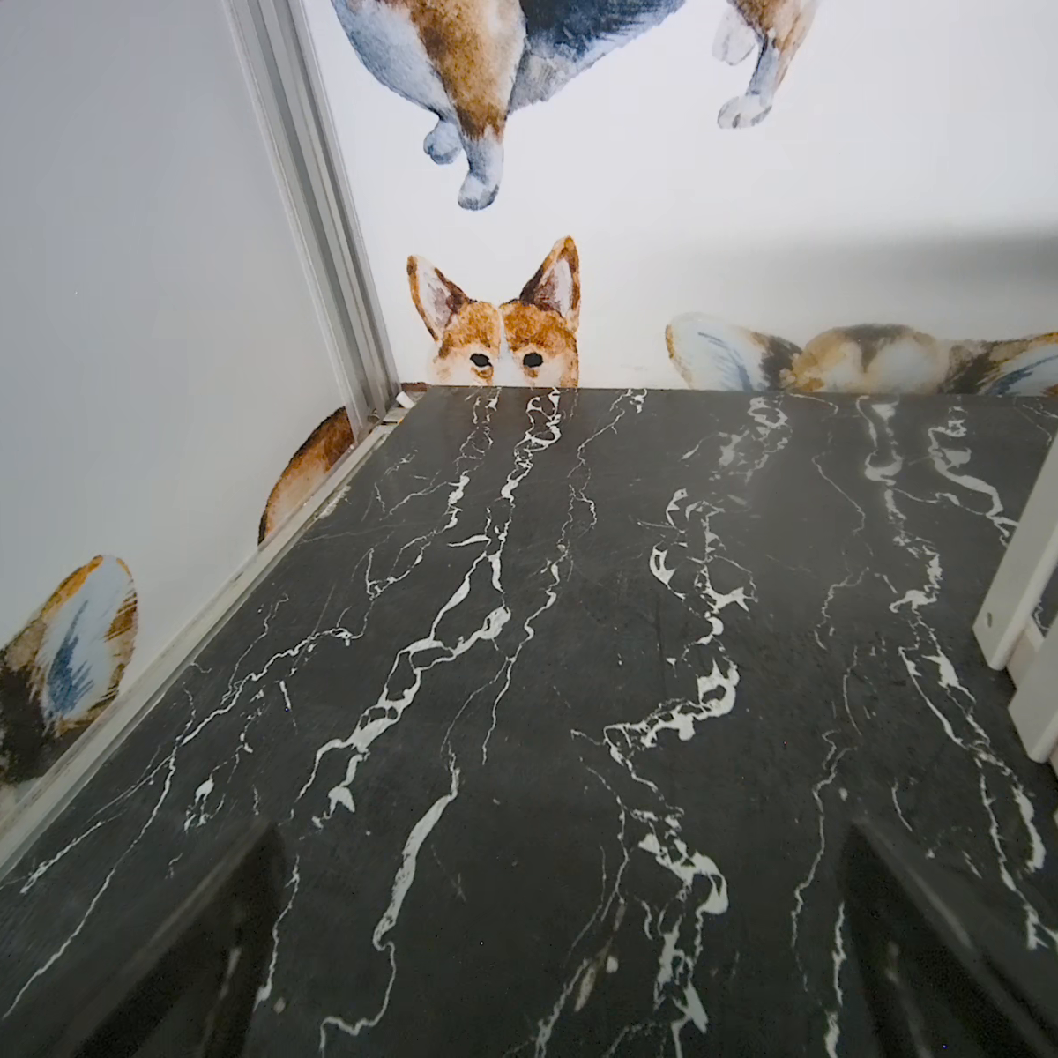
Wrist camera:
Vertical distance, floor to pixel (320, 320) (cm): 6.2
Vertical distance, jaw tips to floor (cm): 10.7
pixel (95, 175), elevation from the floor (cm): 18.1
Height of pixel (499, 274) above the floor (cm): 7.7
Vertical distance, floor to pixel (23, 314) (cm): 13.8
